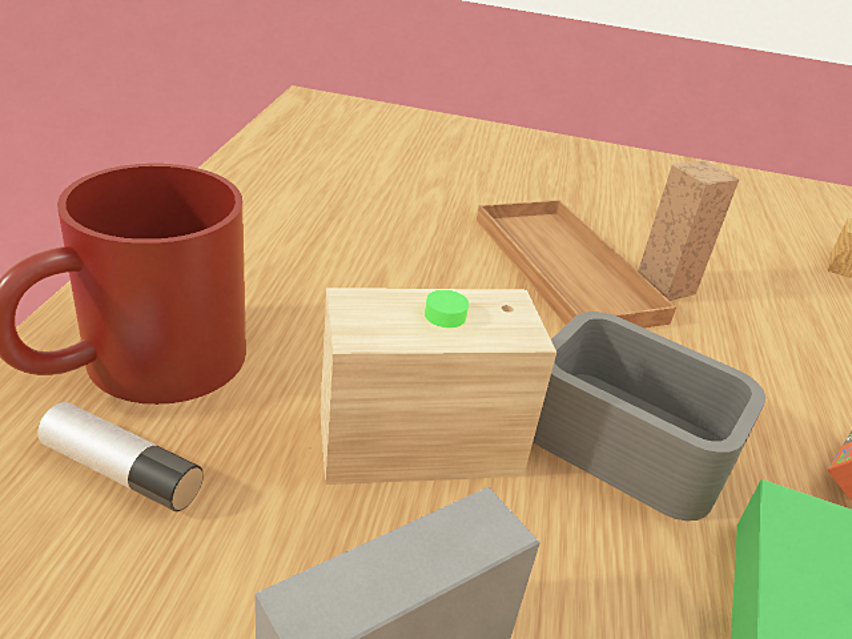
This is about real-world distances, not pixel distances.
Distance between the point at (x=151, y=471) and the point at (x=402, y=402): 9.5 cm
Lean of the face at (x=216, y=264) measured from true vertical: 0°
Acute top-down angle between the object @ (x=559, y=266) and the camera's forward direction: 26°
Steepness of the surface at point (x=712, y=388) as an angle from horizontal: 90°
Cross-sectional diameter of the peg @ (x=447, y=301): 1.6 cm
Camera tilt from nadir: 55°
